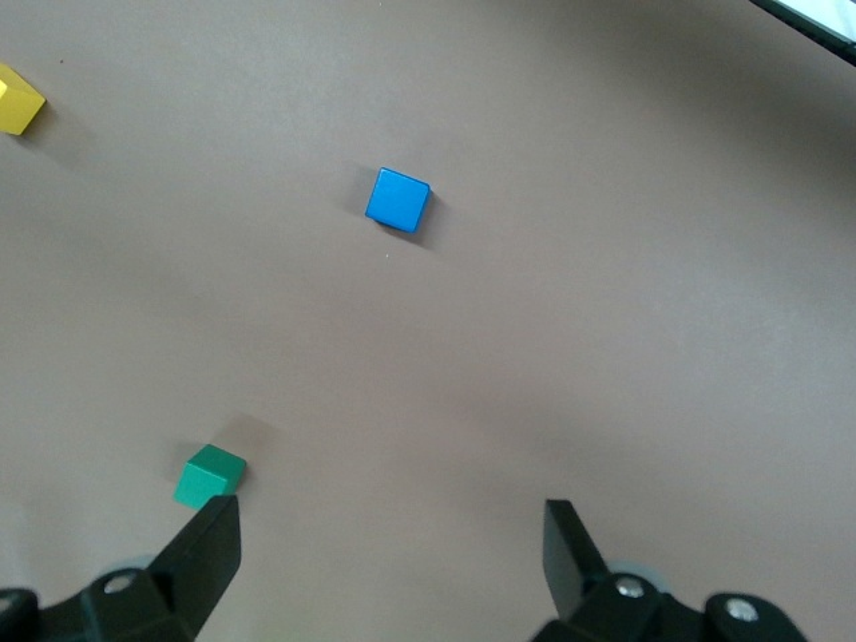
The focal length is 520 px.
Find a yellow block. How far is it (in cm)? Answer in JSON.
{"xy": [22, 100], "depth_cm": 51.3}
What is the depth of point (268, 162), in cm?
53.9
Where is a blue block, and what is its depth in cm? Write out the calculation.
Pixel: (399, 197)
Opposite edges: (373, 192), (423, 210)
Apparent span = √((423 - 373)² + (210 - 192)²) = 53 px
Real span ≈ 5.1 cm
Depth = focal length × real span / apparent span = 520 × 5.1 / 53 = 50.0 cm
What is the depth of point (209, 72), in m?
0.526
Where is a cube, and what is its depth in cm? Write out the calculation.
Pixel: (211, 474)
Opposite edges: (196, 509), (223, 449)
Apparent span = √((223 - 196)² + (509 - 449)²) = 66 px
Real span ≈ 6.7 cm
Depth = focal length × real span / apparent span = 520 × 6.7 / 66 = 52.8 cm
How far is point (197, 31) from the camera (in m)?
0.519
